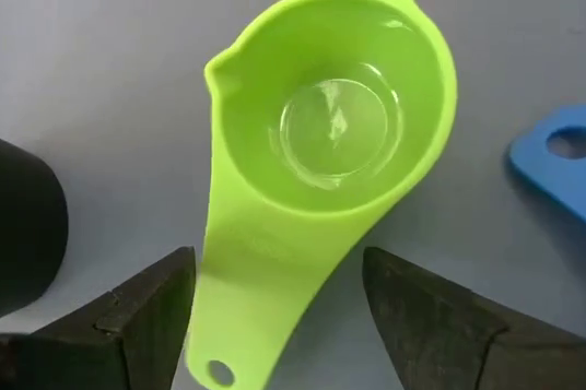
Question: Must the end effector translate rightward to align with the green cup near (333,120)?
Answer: yes

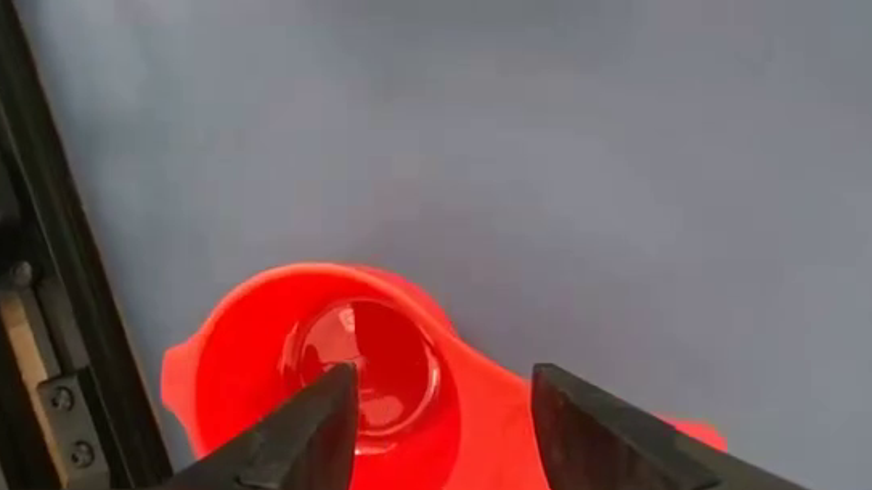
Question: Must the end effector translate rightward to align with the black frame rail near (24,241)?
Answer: no

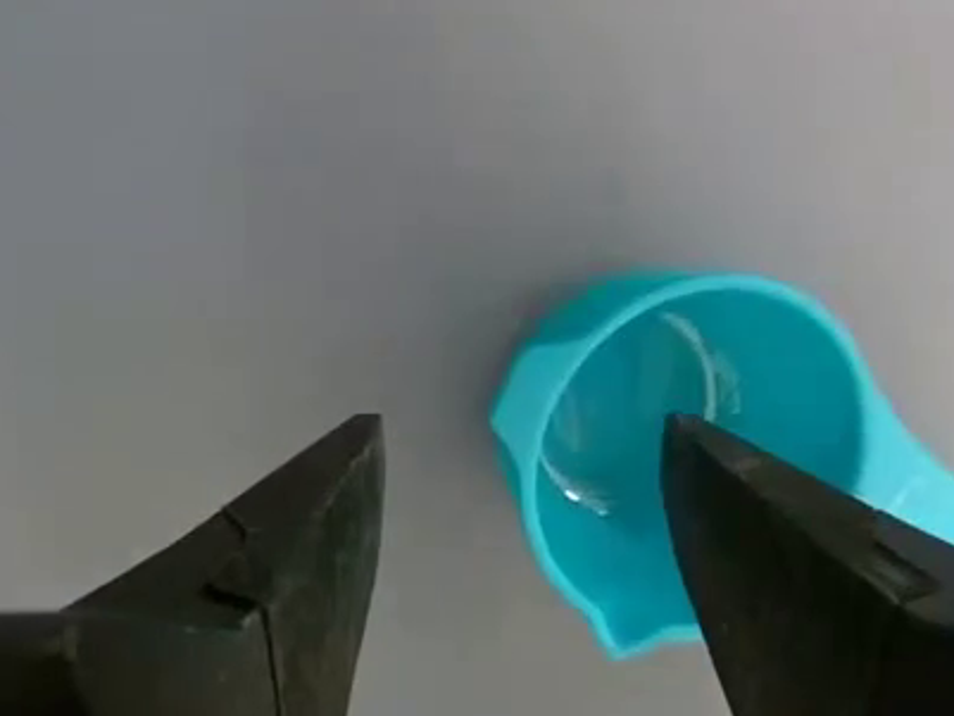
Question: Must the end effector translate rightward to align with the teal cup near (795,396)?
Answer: yes

